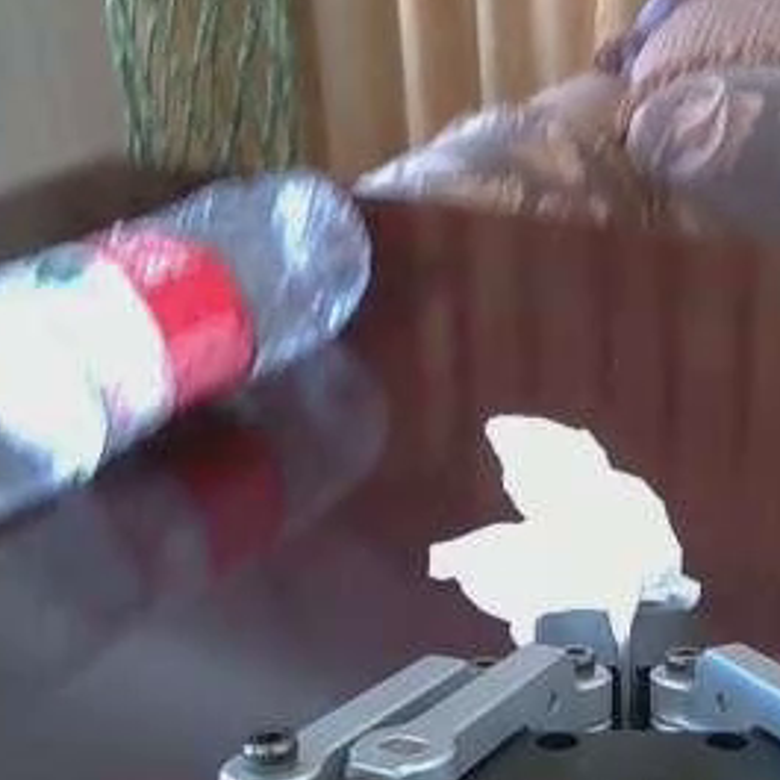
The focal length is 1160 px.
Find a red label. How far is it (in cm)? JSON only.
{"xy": [189, 292], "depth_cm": 33.4}
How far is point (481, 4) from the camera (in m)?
2.409
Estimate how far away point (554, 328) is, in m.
0.416
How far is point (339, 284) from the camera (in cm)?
39.1
